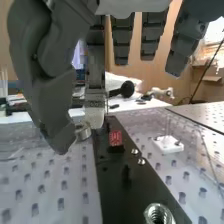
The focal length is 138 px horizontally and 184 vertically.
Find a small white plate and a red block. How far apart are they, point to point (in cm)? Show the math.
Small white plate: at (168, 144), depth: about 21.9 cm
Red block: at (116, 138), depth: about 21.3 cm
Offset in the image plane: about 8.4 cm
Depth offset = 21.9 - 21.3 = 0.6 cm
Straight-line distance = sqrt(offset in the image plane^2 + depth offset^2) = sqrt(8.4^2 + 0.6^2) = 8.4 cm
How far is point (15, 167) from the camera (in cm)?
19.5
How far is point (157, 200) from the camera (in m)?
0.126
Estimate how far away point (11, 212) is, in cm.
13.1
